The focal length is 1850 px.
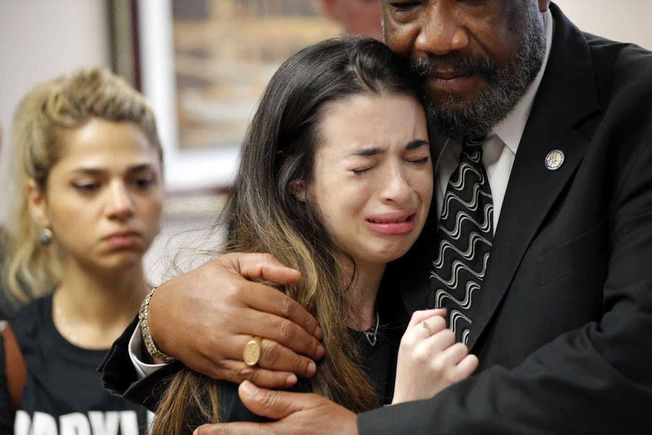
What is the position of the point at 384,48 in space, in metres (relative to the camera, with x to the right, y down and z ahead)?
(0.12, -0.36, 3.89)

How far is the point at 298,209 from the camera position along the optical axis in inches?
151

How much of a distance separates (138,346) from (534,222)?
1.00 metres

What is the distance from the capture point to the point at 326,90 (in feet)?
12.3

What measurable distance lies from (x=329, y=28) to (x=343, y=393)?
4.88 m

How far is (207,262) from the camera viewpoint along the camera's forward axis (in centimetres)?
372

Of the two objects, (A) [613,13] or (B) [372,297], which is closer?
(B) [372,297]

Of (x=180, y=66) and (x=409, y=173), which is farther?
(x=180, y=66)

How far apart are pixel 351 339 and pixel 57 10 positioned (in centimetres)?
476

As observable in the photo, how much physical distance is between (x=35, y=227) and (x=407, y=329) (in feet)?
9.58

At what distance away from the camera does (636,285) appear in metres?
3.05

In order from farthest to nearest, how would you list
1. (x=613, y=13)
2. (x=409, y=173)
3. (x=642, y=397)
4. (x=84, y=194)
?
(x=613, y=13) → (x=84, y=194) → (x=409, y=173) → (x=642, y=397)

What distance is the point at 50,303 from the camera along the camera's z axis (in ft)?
18.4

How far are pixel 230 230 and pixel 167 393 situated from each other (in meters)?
0.50

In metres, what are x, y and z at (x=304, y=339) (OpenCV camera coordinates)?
(-0.04, 0.23, 3.47)

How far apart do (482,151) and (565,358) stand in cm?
91

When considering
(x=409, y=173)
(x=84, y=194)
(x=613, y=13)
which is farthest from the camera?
(x=613, y=13)

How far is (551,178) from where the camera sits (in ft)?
11.5

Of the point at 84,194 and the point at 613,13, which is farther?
the point at 613,13

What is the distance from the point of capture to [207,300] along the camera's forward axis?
350 cm

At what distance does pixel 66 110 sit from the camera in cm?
559

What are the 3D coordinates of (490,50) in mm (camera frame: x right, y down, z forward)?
(319, -324, 3576)

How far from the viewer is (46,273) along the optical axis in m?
6.18
